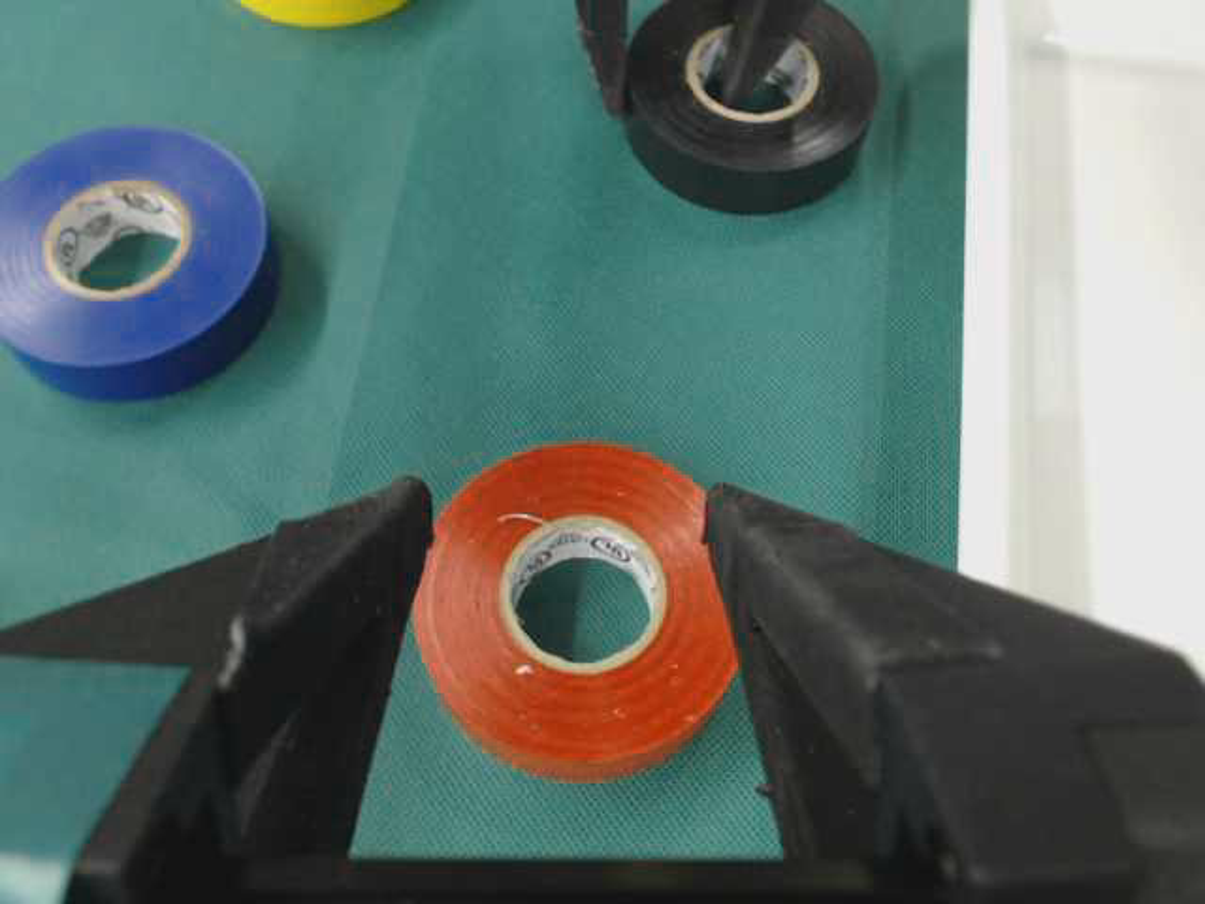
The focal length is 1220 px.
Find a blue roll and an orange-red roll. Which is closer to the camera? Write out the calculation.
Blue roll: at (144, 339), depth ≈ 29.6 cm
Orange-red roll: at (562, 720), depth ≈ 25.7 cm
Comparison: 25.7 < 29.6
Closer: orange-red roll
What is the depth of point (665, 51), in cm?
34.1
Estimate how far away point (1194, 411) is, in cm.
31.2
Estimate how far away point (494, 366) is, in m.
0.316
